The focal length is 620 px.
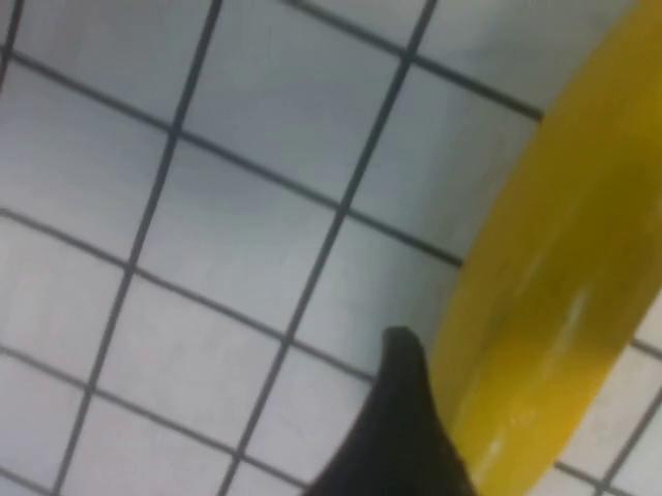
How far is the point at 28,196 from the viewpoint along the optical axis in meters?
0.17

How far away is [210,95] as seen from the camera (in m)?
0.15

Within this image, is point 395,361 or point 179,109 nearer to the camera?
point 395,361

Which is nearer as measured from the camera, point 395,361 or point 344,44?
point 395,361

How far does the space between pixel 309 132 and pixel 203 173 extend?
30mm

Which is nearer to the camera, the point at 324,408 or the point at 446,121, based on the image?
the point at 446,121

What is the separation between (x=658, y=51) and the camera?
0.12 meters

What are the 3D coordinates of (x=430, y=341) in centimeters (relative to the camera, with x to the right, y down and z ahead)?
(2.9, 2.3, 16.4)

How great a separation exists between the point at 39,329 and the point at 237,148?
0.253 ft

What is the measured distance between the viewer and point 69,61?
0.16 metres

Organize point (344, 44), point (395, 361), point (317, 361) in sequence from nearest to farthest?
point (395, 361) < point (344, 44) < point (317, 361)

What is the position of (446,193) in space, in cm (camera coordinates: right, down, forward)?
(3.1, -1.5, 15.4)

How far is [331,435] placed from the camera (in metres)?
0.17

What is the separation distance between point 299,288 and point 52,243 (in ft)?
0.22

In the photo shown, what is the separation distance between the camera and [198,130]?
15.8 cm

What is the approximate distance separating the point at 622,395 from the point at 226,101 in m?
0.13

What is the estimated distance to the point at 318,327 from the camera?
6.55 inches

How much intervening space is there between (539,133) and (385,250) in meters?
0.05

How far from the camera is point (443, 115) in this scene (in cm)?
15.0

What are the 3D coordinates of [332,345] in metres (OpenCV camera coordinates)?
(0.003, 0.024, 0.167)

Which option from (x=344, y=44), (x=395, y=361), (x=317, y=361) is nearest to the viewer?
(x=395, y=361)

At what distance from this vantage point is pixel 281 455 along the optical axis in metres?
0.18
